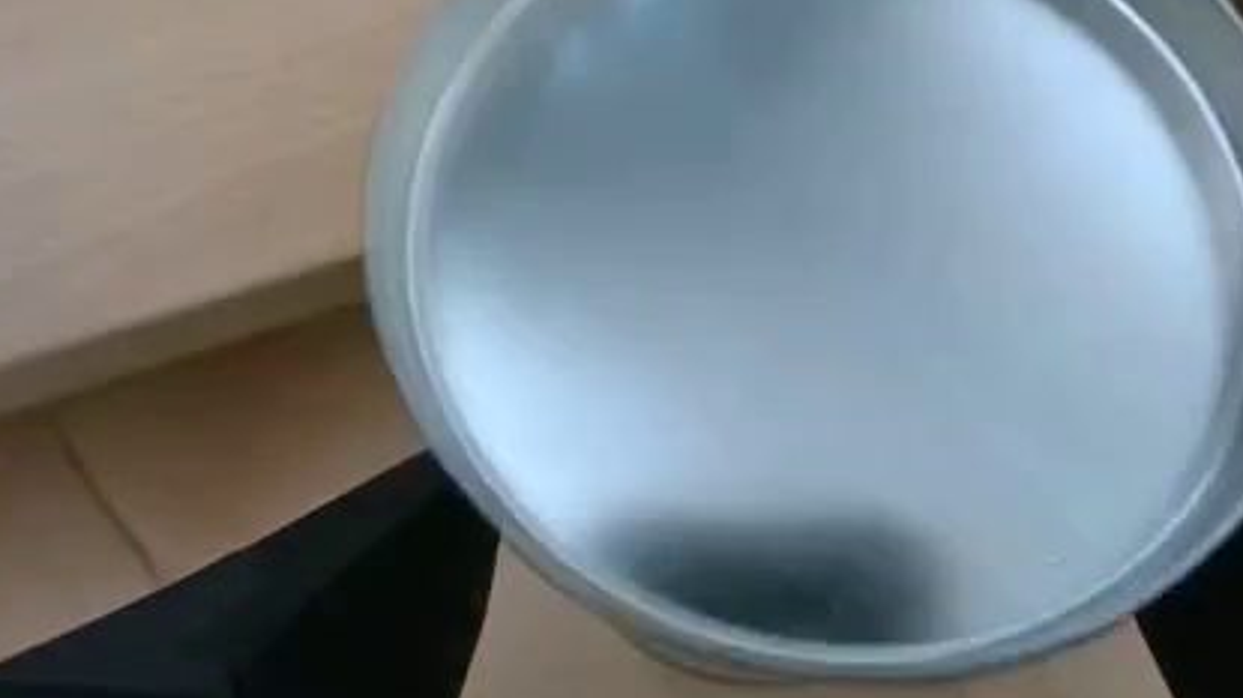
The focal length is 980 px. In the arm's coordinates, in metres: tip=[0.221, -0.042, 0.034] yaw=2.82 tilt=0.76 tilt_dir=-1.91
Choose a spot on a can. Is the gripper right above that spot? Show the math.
Can: at (843, 229)
Spot straight below the gripper: (818, 462)
Gap right in the picture ≈ -0.001 m
Gap up in the picture ≈ 0.011 m
Picture right, in the arm's axes = (cos(yaw), sin(yaw)) = (cos(2.82), sin(2.82)) = (-0.949, 0.316)
Picture up, in the arm's axes = (-sin(yaw), cos(yaw)) = (-0.316, -0.949)
Move = gap right × picture right + gap up × picture up = -0.001 × (-0.949, 0.316) + 0.011 × (-0.316, -0.949) = (-0.003, -0.011) m
Goal = tip + move = (0.221, -0.042) + (-0.003, -0.011) = (0.218, -0.053) m
Length of the move = √((-0.003)² + (-0.011)²) = 0.011 m
Lined up (within 0.02 m)? 0.011 < 0.02, so yes
